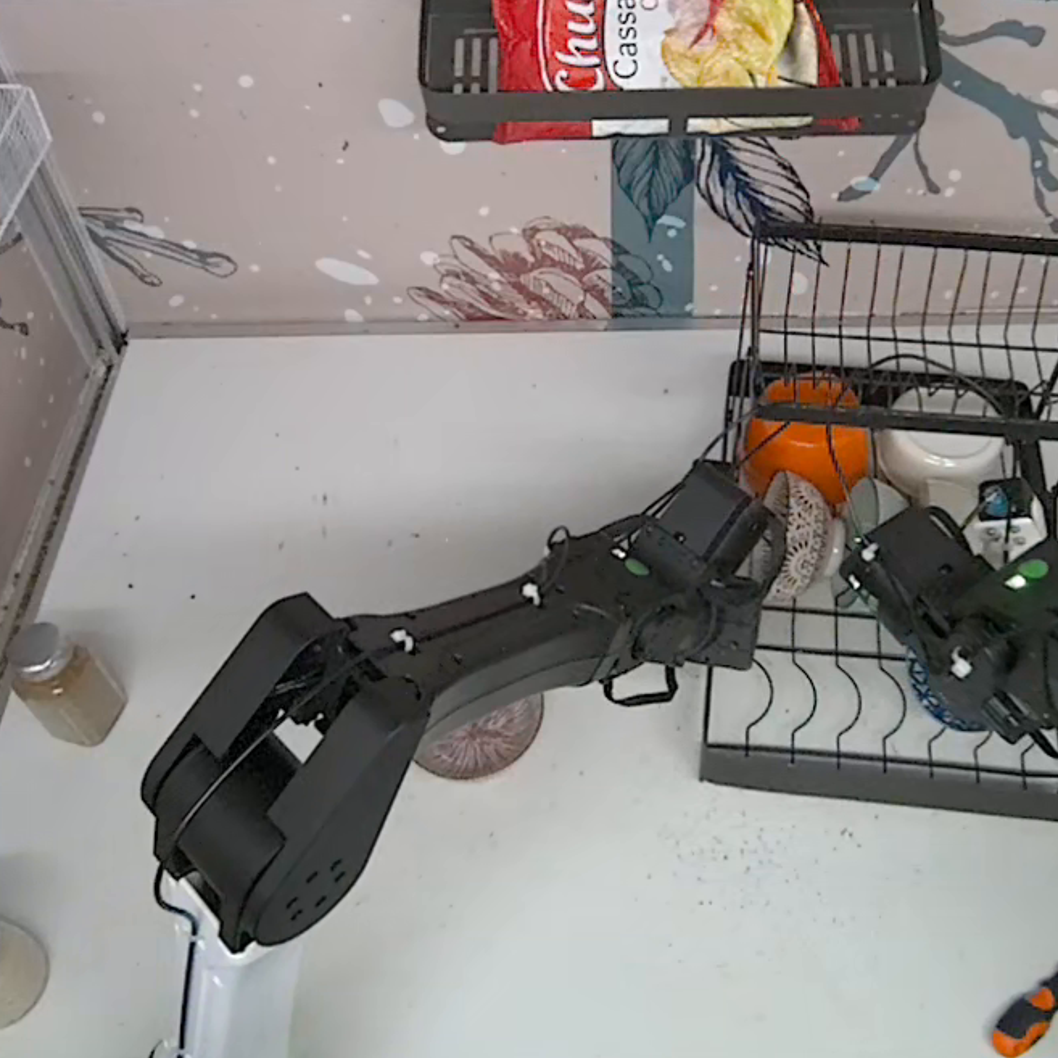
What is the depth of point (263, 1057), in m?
0.62
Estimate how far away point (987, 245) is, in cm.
94.4
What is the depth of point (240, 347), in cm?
123.6
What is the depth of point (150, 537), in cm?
107.6
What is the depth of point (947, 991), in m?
0.82
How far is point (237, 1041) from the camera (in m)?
0.59
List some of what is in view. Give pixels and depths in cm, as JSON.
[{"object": "glass jar with amber contents", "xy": [61, 683], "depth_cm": 88.2}, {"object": "orange handled screwdriver", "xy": [1028, 1023], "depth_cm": 79.0}]
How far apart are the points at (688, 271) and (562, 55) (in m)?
0.38
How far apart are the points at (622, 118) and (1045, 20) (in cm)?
40.9
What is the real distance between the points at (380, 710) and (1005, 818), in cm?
59.1
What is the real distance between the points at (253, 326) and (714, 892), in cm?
75.4
